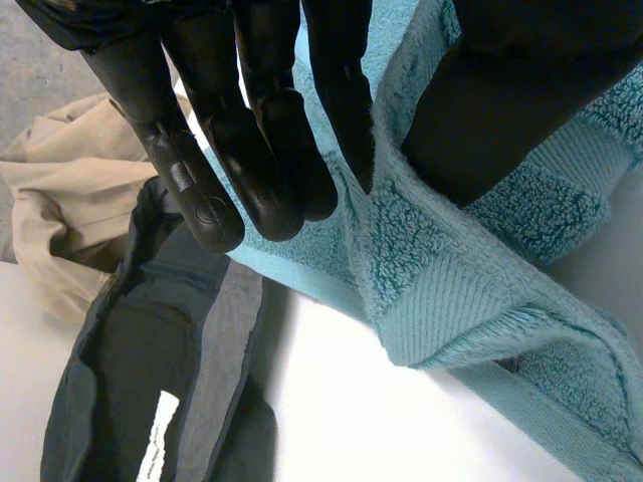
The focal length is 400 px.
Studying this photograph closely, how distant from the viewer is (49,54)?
568 mm

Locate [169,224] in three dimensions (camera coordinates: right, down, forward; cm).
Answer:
(-14.6, -1.9, 37.6)

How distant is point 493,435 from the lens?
6.17 inches

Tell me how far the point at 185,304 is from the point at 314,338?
94 millimetres

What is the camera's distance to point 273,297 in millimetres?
258

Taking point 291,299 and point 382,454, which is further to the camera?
point 291,299

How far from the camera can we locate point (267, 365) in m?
0.243

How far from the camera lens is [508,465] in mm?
151

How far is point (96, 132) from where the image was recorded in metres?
0.426

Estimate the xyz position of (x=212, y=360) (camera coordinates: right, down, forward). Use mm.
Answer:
(-64, 68, 228)

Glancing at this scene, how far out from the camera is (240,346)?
21.4 centimetres

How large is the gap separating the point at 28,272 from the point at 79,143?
0.155 meters

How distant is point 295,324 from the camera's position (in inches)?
9.34

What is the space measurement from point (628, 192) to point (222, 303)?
7.97 inches

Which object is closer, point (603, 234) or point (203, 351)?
point (603, 234)

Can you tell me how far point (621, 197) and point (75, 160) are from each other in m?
0.480

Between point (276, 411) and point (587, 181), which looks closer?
point (587, 181)

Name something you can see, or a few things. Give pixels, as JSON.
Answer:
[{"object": "towel", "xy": [452, 291]}]
